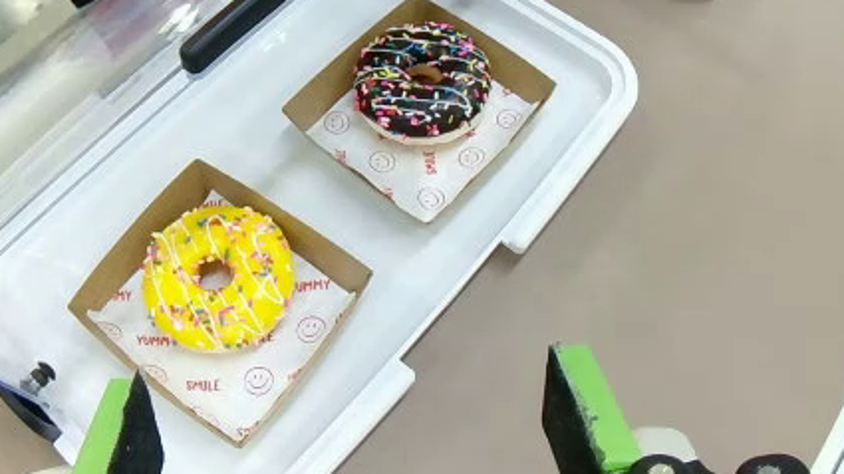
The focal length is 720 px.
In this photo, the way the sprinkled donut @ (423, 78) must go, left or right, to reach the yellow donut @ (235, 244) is left.
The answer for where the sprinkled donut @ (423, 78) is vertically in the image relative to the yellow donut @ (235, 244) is up.
